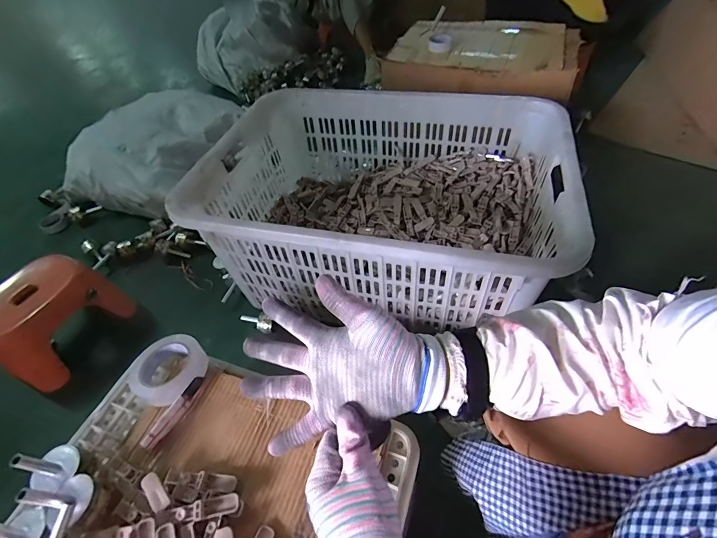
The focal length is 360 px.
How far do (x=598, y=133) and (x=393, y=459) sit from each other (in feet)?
4.64

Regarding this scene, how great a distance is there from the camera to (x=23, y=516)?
457 millimetres

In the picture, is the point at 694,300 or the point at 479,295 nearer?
the point at 694,300

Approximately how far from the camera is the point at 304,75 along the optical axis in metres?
1.93

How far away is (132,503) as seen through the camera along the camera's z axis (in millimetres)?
478

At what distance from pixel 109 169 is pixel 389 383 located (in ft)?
4.44

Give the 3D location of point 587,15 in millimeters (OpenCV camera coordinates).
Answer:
(806, -892, 1257)

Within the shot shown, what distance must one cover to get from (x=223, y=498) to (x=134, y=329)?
2.487 feet

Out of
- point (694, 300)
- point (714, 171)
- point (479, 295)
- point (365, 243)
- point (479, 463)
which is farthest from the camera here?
point (714, 171)

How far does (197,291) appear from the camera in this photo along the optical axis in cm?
109.3

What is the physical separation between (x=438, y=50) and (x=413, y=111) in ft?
1.13

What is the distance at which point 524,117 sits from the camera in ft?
2.88

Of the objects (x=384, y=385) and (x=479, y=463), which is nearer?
(x=384, y=385)

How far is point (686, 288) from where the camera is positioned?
0.30m

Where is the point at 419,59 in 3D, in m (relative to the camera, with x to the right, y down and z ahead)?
(0.196, -0.675, 1.152)

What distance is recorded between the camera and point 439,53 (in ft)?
3.77

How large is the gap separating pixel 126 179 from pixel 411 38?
108.1cm

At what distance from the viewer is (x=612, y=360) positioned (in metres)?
0.31

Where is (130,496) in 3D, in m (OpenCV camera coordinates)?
(-0.309, 0.309, 0.484)

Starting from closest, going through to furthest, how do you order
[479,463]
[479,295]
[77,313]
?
[479,463], [479,295], [77,313]

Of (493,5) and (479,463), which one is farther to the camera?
(493,5)

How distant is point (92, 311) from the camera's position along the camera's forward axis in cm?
99.5
